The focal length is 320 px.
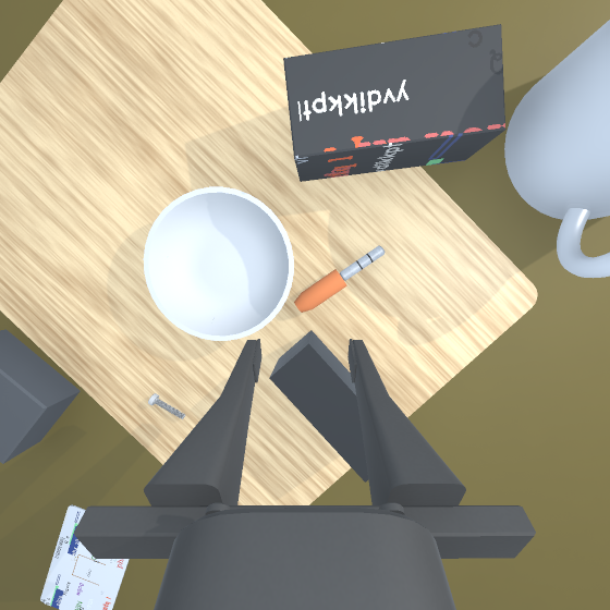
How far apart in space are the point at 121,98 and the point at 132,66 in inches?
0.77

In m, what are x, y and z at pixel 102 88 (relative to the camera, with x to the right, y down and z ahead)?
(-0.125, -0.134, 0.195)

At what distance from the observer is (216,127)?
0.19 metres

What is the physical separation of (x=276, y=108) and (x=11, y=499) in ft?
1.08

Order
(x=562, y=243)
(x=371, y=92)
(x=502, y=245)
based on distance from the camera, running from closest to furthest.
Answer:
(x=371, y=92) < (x=562, y=243) < (x=502, y=245)

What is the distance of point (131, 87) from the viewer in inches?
7.66

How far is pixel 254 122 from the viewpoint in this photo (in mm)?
193

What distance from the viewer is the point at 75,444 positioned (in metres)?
0.22

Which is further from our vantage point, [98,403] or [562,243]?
[98,403]

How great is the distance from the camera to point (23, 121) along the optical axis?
20.0 centimetres

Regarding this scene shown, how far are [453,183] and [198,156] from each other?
0.516 feet

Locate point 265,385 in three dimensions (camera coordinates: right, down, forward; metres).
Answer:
(-0.027, 0.053, 0.211)

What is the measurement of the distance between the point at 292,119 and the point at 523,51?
0.15 metres

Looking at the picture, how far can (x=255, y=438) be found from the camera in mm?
215

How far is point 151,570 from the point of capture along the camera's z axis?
0.23m

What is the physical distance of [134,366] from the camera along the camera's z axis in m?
0.21

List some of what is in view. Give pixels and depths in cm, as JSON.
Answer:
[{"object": "plug", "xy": [333, 282], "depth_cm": 18.8}, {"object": "bowl", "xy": [218, 264], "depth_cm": 19.9}, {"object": "bolt", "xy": [165, 406], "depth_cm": 21.0}, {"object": "block", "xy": [324, 397], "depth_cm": 16.9}, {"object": "box", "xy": [395, 102], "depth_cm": 14.8}, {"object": "card", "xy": [81, 573], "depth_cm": 23.4}]

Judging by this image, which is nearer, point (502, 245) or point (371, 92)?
point (371, 92)
